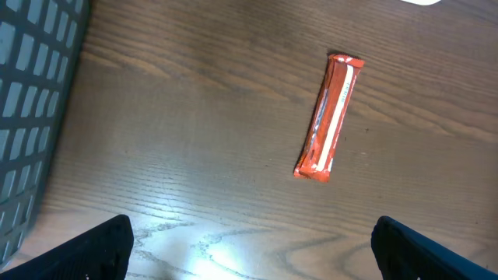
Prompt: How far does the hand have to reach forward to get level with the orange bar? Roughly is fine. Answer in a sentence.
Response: Along the gripper's pointing direction, the orange bar lies ahead of the fingertips by 253 mm.

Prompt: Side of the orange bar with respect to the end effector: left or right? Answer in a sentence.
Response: Relative to the gripper, the orange bar is on the right.

